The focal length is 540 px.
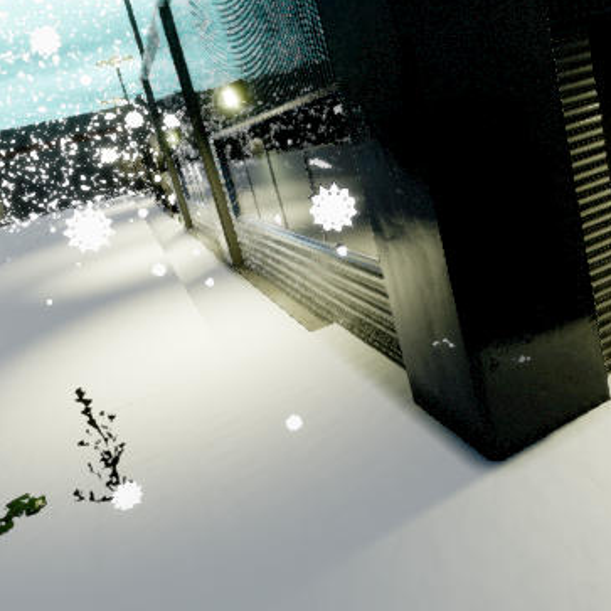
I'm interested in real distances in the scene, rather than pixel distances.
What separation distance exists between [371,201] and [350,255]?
1.54m

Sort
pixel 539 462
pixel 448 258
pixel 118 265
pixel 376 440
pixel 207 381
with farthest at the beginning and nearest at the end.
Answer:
pixel 118 265
pixel 207 381
pixel 376 440
pixel 539 462
pixel 448 258

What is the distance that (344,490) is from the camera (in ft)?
11.4

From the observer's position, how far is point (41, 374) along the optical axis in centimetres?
731

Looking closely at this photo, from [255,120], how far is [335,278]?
236cm

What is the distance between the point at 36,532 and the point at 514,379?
3.30 meters

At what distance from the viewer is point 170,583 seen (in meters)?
3.23

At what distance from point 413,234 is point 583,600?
1.90 meters

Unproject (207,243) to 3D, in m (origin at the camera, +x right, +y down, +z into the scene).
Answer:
(-2.54, -1.75, 14.45)

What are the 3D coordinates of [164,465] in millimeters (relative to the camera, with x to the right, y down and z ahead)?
(-1030, 1142, 4361)

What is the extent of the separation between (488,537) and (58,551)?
265 cm

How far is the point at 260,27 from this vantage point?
5.09m

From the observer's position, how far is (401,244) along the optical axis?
11.1 feet

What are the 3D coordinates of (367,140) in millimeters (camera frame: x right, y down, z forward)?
(402, -1062, 3287)

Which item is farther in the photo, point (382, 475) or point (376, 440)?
point (376, 440)

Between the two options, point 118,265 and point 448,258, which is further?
point 118,265

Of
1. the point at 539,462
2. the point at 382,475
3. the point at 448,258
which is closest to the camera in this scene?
the point at 448,258

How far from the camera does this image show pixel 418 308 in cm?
349

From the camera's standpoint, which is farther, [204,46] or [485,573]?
[204,46]

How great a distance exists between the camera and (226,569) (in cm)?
318

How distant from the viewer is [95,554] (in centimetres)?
363

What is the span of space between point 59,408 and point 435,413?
13.4 ft

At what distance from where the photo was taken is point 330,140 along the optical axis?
15.6ft
